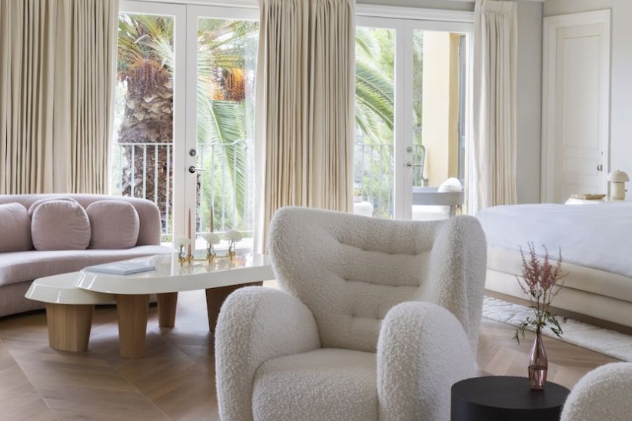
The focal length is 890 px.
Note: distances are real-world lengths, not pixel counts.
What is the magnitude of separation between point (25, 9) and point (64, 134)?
0.91 m

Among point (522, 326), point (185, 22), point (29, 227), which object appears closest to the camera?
point (522, 326)

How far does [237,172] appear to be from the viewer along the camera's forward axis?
7274 mm

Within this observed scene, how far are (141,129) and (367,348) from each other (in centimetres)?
419

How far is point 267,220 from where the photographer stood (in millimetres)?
7105

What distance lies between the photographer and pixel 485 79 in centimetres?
790

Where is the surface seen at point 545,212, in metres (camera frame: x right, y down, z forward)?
(1.47, 0.01, 5.65)

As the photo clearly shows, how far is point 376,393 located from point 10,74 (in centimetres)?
438

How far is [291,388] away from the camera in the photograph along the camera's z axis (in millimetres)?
2840

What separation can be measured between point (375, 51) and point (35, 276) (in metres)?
3.75

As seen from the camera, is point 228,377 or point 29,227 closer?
point 228,377

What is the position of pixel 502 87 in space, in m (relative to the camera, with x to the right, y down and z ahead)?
(1.69, -1.12, 7.96)

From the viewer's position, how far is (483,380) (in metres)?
2.69

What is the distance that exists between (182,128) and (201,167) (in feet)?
1.19

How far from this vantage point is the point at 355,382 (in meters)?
2.80

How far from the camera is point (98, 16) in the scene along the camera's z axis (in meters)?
6.45

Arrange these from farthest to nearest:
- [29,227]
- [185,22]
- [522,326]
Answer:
[185,22], [29,227], [522,326]

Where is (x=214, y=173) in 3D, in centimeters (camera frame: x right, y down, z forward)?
(-81, -30, 718)

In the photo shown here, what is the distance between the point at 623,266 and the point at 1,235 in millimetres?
3608

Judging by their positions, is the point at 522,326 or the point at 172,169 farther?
the point at 172,169

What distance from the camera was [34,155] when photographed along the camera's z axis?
629 cm

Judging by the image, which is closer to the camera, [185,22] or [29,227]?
[29,227]

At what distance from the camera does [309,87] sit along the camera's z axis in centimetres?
722
